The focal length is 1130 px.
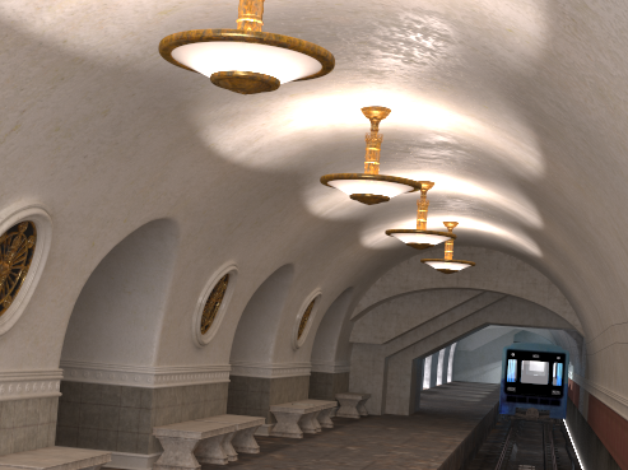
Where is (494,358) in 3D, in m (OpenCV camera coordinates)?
(9.99, 6.83, 62.21)

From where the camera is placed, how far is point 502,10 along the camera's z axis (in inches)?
260

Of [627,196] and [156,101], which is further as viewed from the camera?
[156,101]

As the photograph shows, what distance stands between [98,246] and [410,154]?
4548 millimetres

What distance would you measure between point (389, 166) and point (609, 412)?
6.14 m

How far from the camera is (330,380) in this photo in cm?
2501

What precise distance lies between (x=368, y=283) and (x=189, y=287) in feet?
37.6

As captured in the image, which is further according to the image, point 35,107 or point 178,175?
point 178,175

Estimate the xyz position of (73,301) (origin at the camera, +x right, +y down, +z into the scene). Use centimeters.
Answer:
(-229, 63, 1072)

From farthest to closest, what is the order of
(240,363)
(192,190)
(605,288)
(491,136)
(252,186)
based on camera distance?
(240,363) > (605,288) > (252,186) > (192,190) > (491,136)

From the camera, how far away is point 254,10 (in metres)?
6.45

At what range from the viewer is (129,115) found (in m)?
9.28

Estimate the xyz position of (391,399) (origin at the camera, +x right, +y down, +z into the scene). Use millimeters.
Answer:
(1913, 4048, 27702)

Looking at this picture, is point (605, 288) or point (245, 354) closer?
point (605, 288)

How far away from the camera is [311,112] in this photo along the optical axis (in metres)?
11.2

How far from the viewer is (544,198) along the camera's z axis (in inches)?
511

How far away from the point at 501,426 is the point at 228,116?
110 feet

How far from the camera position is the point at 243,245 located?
15.0m

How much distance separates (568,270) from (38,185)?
11.4 metres

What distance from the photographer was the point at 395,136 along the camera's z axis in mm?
12678

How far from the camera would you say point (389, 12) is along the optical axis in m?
7.80

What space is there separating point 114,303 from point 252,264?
2956 millimetres

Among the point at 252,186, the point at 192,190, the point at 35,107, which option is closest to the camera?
the point at 35,107
